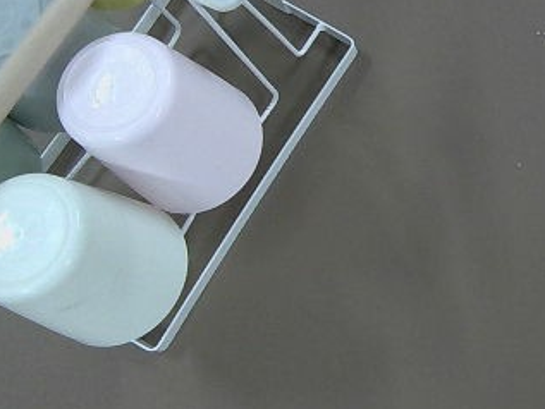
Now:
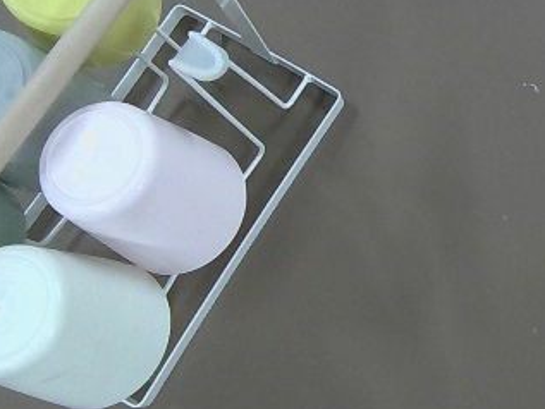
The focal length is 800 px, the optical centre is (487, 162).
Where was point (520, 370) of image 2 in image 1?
[535, 315]
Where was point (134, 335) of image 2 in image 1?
[152, 269]
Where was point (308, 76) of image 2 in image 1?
[321, 24]
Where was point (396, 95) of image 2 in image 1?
[409, 44]
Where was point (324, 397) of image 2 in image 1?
[339, 342]
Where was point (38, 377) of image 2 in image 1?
[55, 305]
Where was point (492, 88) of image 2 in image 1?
[505, 36]
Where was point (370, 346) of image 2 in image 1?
[385, 292]
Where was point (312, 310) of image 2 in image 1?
[326, 256]
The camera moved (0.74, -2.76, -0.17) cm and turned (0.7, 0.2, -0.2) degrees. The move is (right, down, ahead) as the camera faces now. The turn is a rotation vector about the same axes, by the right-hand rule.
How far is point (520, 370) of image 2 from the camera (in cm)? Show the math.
Same point in image 1: (535, 315)
Lens distortion: small
Corrected for the turn = (535, 315) rotated by (-0.7, -0.2, 0.2) degrees = (532, 325)
Parallax in y = 325 - 370 = -45 px
Pixels from centre = 325 - 162 = 163 px
Depth = (focal length · move down - pixels from centre · move ahead) / parallax = (800 · (-2.76) - 163 · (-0.17)) / (-45) = (-2208 - (-27.71)) / (-45) = -2180.29 / (-45) = 48.5 cm
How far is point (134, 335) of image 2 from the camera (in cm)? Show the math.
Same point in image 1: (152, 269)
Lens distortion: small
Corrected for the turn = (152, 269) rotated by (-0.7, -0.2, 0.2) degrees = (148, 278)
Parallax in y = 278 - 335 = -57 px
Pixels from centre = 278 - 162 = 116 px
Depth = (focal length · move down - pixels from centre · move ahead) / parallax = (800 · (-2.76) - 116 · (-0.17)) / (-57) = (-2208 - (-19.72)) / (-57) = -2188.28 / (-57) = 38.4 cm
